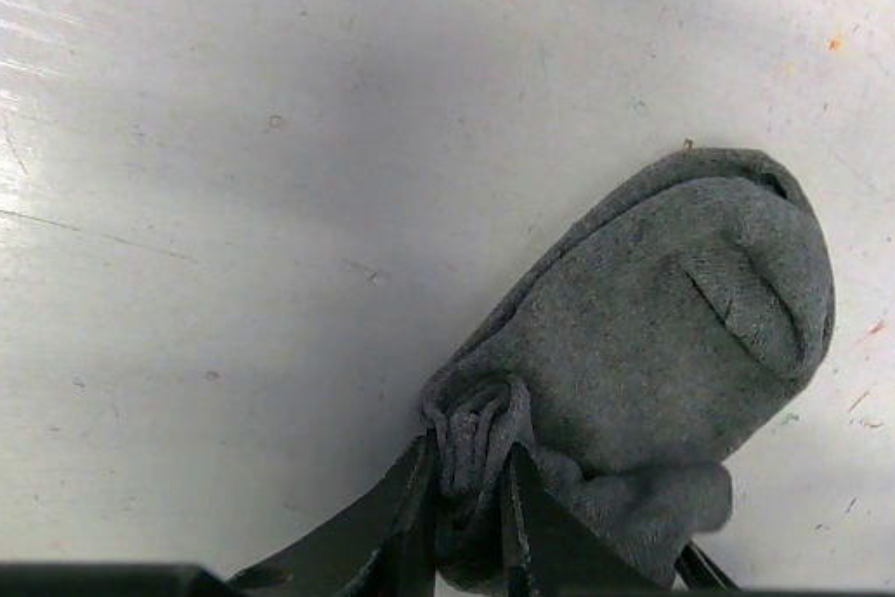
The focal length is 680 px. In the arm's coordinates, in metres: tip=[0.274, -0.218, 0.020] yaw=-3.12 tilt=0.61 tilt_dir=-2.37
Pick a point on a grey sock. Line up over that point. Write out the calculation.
Grey sock: pixel (673, 318)
Where the gripper would land: (473, 454)
Gap right in the image ~ 0.052 m
Gap up in the image ~ 0.022 m
Image right, in the arm's axes = (cos(yaw), sin(yaw)) = (cos(-3.12), sin(-3.12)) = (-1.000, -0.022)
Image up, in the arm's axes = (-sin(yaw), cos(yaw)) = (0.022, -1.000)
Move = gap right * image right + gap up * image up = 0.052 * (-1.000, -0.022) + 0.022 * (0.022, -1.000) = (-0.052, -0.023) m
Goal = tip + move = (0.274, -0.218) + (-0.052, -0.023) = (0.222, -0.241) m
Length of the move = sqrt((-0.052)**2 + (-0.023)**2) = 0.057 m
Already lined up (within 0.02 m)? 0.057 >= 0.02, so no
